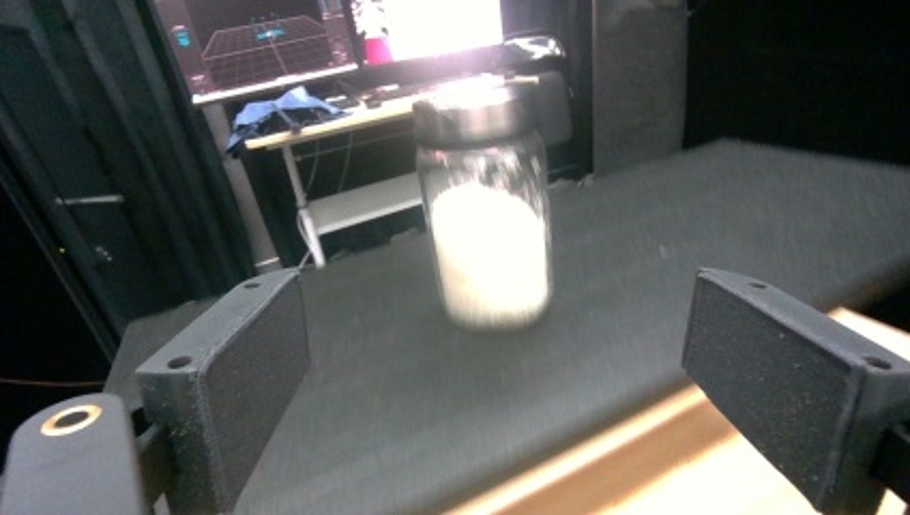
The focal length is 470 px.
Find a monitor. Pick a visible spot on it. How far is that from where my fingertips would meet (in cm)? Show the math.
Where the fingertips would meet: at (494, 288), depth ≈ 11.4 cm
Monitor: at (252, 48), depth ≈ 155.0 cm
Forward = object depth - fingertip depth = 155.0 - 11.4 = 143.6 cm
Right of the fingertips ≈ -69.0 cm
Down from the fingertips ≈ -71.0 cm
Total distance = √(forward² + right² + down²) = √(143.6² + (-69.0)² + (-71.0)²) = 174.4 cm
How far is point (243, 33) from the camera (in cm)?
153.0
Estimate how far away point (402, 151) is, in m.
1.928
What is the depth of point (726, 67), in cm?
124.5
